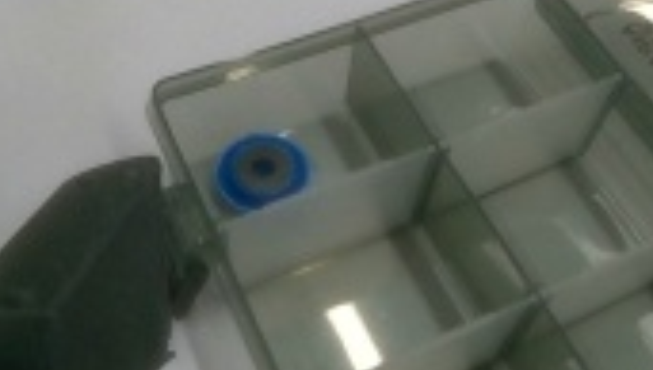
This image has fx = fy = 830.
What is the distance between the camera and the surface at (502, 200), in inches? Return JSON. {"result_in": 10.3}
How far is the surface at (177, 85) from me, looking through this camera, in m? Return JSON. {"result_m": 0.230}
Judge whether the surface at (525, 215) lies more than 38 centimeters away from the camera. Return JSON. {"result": false}
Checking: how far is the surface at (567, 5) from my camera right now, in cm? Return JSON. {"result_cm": 25.5}
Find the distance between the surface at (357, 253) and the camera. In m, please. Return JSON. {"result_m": 0.249}
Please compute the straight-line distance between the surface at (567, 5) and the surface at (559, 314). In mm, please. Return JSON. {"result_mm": 97}
